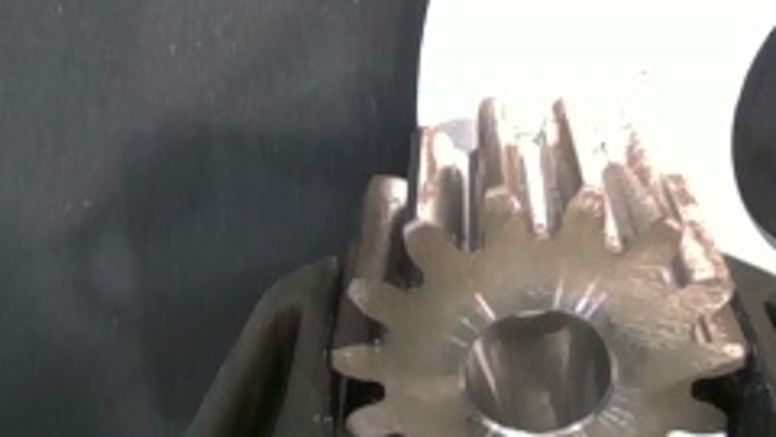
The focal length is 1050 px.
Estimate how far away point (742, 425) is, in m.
0.10
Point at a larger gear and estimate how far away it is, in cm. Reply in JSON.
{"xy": [535, 270], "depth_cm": 9.9}
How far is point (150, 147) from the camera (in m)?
0.16
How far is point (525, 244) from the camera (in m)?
0.10
